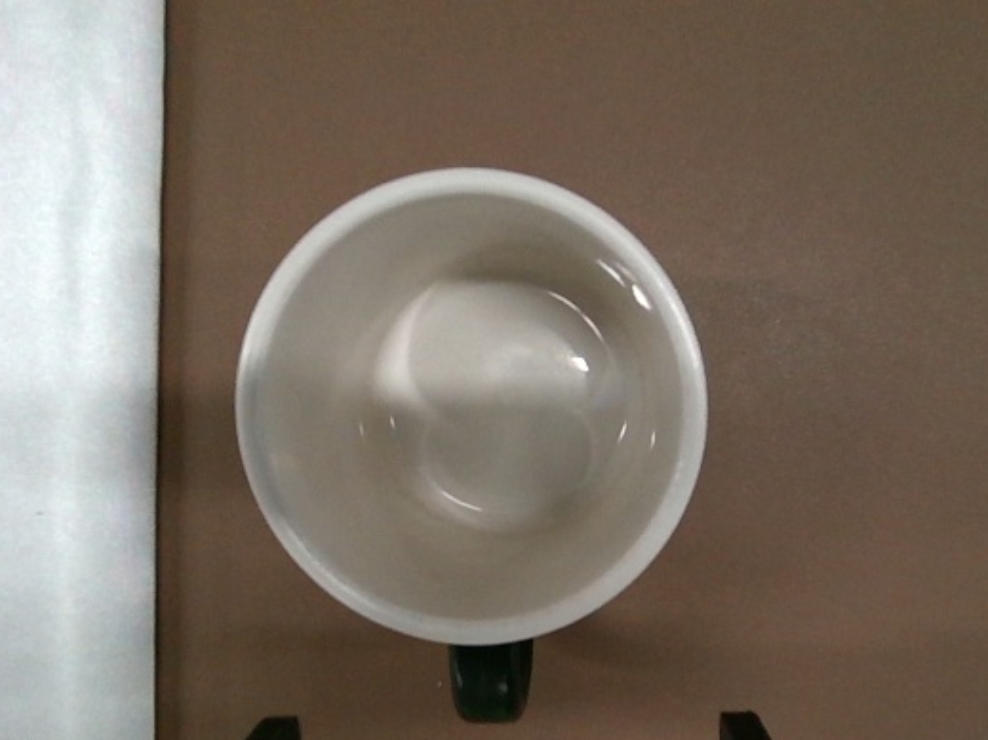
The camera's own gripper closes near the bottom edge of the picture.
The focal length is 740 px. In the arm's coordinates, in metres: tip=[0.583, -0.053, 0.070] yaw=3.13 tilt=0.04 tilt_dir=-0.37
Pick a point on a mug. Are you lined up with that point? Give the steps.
Mug: at (469, 400)
Going straight down, the gripper lands at: (521, 681)
Gap right in the image: about -0.019 m
Gap up in the image: about 0.071 m
Image right, in the arm's axes = (cos(yaw), sin(yaw)) = (cos(3.13), sin(3.13)) = (-1.000, 0.012)
Image up, in the arm's axes = (-sin(yaw), cos(yaw)) = (-0.012, -1.000)
Move = gap right * image right + gap up * image up = -0.019 * (-1.000, 0.012) + 0.071 * (-0.012, -1.000) = (0.018, -0.071) m
Goal = tip + move = (0.583, -0.053) + (0.018, -0.071) = (0.601, -0.124) m
Length of the move = sqrt(0.018^2 + (-0.071)^2) = 0.073 m
Lined up (within 0.02 m)? 0.073 >= 0.02, so no
